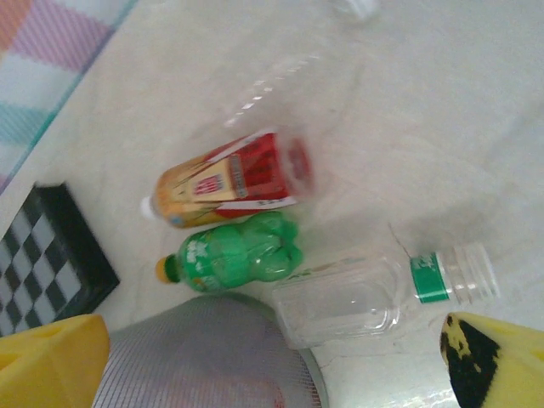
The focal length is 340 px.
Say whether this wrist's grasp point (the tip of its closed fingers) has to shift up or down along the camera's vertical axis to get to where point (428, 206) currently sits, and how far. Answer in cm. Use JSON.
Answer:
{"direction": "up", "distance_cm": 3.4}

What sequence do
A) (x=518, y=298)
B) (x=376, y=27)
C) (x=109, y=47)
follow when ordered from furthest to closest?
(x=109, y=47) > (x=376, y=27) > (x=518, y=298)

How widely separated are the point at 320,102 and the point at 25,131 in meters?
0.481

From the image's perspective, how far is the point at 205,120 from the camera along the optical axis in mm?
367

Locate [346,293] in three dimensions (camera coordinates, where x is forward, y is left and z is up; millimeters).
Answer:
(308, -72, -82)

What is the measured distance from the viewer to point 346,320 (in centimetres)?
30.9

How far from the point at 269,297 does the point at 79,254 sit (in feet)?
0.885

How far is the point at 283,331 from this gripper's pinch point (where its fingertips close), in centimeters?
23.7

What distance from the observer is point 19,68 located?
0.427 m

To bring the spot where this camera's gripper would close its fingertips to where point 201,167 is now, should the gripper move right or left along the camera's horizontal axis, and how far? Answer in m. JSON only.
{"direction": "left", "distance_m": 0.060}

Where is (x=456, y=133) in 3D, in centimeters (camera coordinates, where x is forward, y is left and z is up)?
(25.6, -14.5, 5.5)

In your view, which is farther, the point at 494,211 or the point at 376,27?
the point at 376,27

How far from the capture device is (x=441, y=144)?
261mm

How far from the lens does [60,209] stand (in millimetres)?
463

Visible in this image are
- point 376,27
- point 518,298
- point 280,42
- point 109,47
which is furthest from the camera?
point 109,47

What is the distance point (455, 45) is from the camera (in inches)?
9.90

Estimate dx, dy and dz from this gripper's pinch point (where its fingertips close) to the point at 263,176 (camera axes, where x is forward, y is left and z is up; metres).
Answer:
(0.170, 0.005, 0.058)

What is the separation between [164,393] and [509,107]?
30.5 cm

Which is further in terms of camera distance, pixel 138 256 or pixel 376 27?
pixel 138 256

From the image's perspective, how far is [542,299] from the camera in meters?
0.239

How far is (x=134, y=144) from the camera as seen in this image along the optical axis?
0.421m

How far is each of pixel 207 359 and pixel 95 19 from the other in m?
0.427

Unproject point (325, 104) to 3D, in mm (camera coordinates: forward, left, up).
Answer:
(302, -52, 92)

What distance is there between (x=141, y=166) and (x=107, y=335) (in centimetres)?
35.2

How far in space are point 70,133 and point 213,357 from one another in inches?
15.77

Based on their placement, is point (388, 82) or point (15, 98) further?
point (15, 98)

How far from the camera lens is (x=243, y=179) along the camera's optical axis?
0.271m
